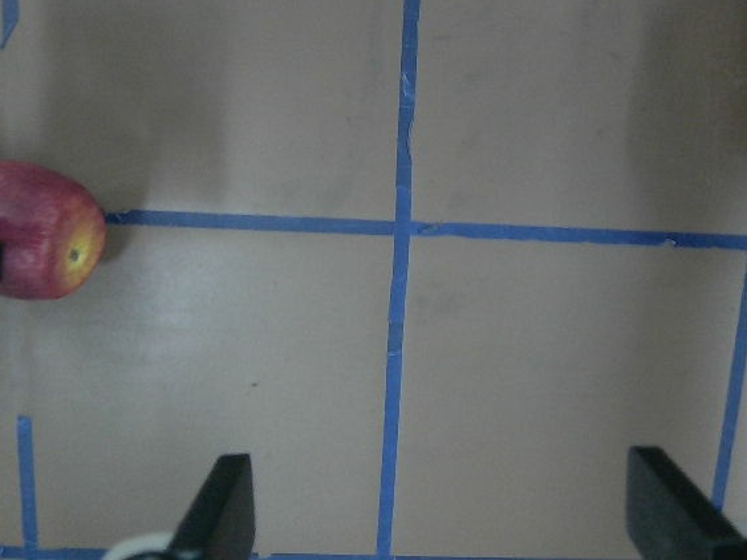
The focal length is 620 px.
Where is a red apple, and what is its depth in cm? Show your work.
Pixel: (23, 205)
Edge pixels: (34, 165), (34, 297)
Apparent size = 297 - 165 = 132 px
Physical size ~ 7.7 cm
Distance from the camera = focal length * physical size / apparent size = 620 * 7.7 / 132 = 36.2 cm
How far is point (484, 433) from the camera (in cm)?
42.8
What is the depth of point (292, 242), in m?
0.400
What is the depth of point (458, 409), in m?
0.424
